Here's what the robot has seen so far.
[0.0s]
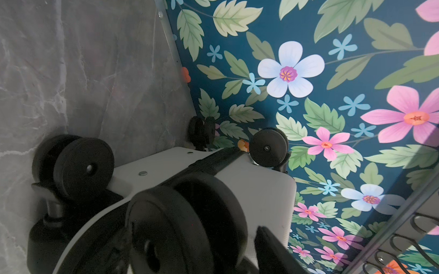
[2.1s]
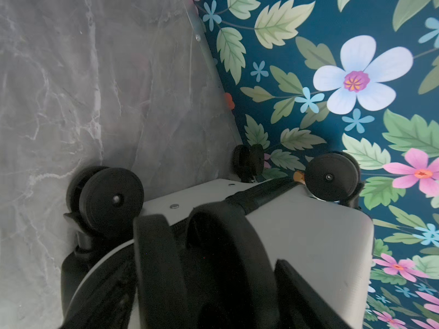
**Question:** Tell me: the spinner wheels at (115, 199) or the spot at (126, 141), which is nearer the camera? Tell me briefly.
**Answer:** The spinner wheels at (115, 199) is nearer.

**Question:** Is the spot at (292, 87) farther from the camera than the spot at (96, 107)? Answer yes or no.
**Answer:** Yes.

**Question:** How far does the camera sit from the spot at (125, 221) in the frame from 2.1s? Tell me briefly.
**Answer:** About 174 millimeters.

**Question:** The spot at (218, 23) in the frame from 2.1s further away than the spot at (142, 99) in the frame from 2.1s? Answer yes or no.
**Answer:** Yes.

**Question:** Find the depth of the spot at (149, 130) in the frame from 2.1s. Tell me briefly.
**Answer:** Roughly 228 millimeters.

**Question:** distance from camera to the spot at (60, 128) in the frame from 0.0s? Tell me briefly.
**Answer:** It's 165 millimeters away.

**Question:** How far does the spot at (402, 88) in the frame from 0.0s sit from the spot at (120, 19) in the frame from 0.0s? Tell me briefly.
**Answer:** It's about 366 millimeters.

